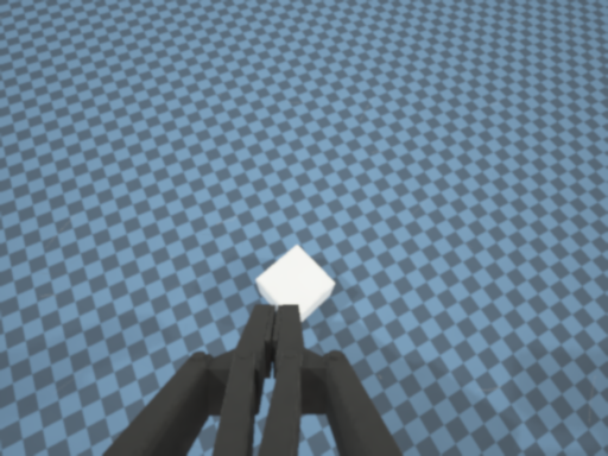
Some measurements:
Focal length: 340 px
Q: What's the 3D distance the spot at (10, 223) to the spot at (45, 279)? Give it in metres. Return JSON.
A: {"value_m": 0.055}
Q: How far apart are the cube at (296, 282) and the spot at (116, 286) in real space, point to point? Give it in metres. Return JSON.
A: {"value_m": 0.124}
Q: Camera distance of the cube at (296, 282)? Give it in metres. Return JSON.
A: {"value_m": 0.200}
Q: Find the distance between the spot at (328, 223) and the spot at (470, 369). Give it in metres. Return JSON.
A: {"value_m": 0.133}
